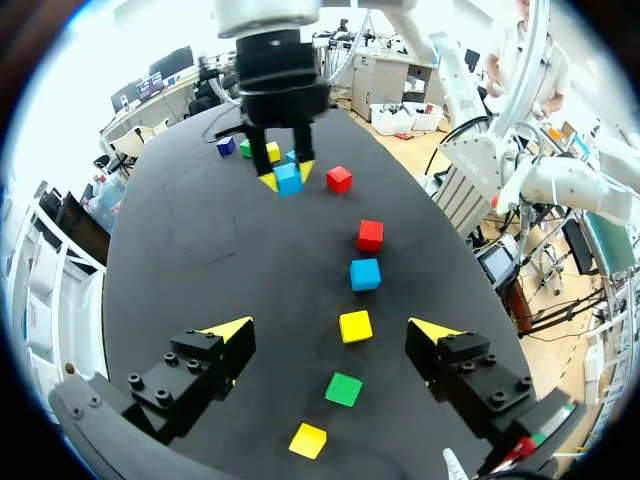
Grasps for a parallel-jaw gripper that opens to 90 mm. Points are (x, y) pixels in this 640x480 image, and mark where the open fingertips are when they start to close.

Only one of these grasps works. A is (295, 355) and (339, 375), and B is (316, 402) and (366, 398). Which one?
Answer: B

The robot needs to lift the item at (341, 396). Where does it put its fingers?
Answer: [[320, 379], [363, 394]]

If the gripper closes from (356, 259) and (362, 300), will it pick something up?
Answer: Yes

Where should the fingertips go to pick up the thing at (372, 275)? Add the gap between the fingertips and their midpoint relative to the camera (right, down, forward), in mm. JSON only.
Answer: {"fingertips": [[342, 281], [382, 276]], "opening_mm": 53, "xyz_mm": [42, 44, 264]}

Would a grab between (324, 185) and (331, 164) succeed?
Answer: No

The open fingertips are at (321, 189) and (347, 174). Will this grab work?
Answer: Yes

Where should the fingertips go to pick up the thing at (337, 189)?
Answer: [[318, 187], [358, 181]]

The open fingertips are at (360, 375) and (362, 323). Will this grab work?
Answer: No

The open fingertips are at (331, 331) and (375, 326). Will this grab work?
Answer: Yes

